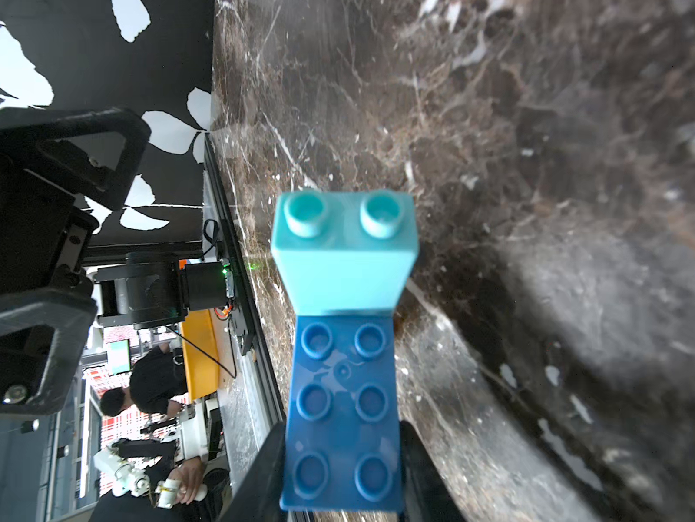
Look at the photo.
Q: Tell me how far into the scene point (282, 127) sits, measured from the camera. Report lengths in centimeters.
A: 23.5cm
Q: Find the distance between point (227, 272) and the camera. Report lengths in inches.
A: 16.0in
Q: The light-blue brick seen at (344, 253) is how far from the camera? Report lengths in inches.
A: 2.5in
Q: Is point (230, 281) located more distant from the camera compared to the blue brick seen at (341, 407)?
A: Yep
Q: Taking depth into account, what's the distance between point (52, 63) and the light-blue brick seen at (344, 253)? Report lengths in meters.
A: 0.627m
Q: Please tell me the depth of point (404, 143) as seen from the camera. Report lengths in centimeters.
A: 12.5cm
